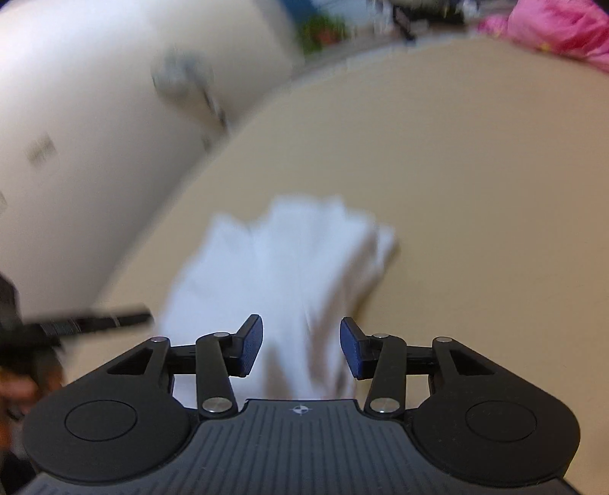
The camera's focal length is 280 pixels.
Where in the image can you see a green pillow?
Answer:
This image doesn't seem to have a green pillow in it.
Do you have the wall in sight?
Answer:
Yes
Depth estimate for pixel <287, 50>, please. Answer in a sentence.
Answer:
In this image, the depth of pixel <287, 50> is roughly 1.781 m.
